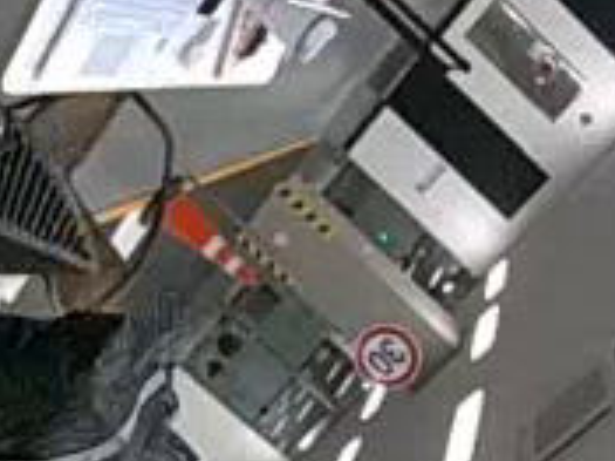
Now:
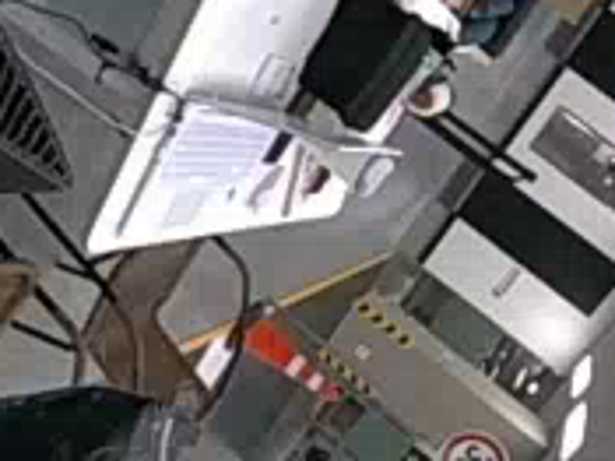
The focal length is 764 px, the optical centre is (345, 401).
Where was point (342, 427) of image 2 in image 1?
[256, 315]
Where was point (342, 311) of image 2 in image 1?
[263, 194]
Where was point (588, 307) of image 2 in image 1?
[508, 211]
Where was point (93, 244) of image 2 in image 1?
[8, 85]
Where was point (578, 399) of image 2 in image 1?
[491, 301]
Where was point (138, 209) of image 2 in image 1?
[60, 49]
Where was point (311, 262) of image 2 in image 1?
[234, 138]
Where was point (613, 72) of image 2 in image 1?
out of view
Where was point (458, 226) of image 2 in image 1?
[386, 115]
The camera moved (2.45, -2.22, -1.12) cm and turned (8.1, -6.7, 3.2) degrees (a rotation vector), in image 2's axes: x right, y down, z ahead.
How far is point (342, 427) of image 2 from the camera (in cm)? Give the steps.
Match in image 1: (256, 315)
Lens distortion: small
Corrected for the turn = (256, 315) rotated by (-8.1, 6.7, -3.2) degrees = (344, 426)
Parallax in x = 344 - 342 = 2 px, too small to triangulate
Depth ~ 1133.9 cm
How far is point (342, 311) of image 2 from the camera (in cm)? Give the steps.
Match in image 1: (263, 194)
Lens distortion: small
Corrected for the turn = (263, 194) rotated by (-8.1, 6.7, -3.2) degrees = (346, 310)
Parallax in x = 346 - 342 = 4 px, too small to triangulate
Depth ~ 817.3 cm
